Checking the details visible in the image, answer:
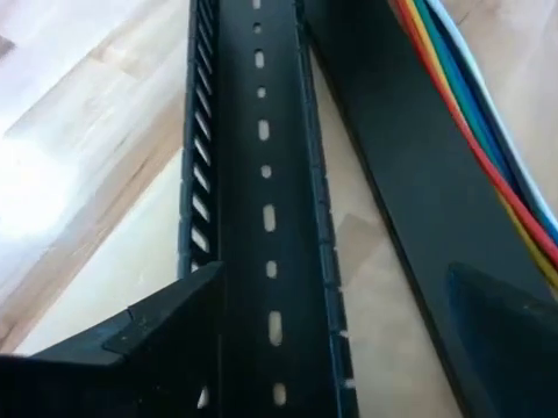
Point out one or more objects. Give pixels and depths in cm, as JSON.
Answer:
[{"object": "duct", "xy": [266, 174], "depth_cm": 18.6}]

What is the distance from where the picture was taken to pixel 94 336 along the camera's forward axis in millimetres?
66

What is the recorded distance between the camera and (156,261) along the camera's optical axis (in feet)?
0.576

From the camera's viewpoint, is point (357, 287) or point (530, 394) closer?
point (530, 394)

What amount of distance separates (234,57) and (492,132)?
14.5cm

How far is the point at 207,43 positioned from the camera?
0.208 metres

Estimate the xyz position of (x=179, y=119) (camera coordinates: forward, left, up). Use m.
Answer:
(0.208, 0.053, 0.049)

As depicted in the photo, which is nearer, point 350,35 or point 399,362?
point 399,362

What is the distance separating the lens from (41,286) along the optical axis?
0.177 m

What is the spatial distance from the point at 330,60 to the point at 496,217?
119mm

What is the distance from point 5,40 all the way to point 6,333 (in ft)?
0.617

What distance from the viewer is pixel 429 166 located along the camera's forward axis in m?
0.173

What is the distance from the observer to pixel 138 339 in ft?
0.209

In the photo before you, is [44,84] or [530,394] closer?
[530,394]

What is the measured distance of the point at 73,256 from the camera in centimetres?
18.2

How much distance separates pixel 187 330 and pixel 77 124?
177 millimetres

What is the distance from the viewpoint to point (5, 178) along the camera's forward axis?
0.204m

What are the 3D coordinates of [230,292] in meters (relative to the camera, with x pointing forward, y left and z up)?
(0.164, 0.021, -0.036)
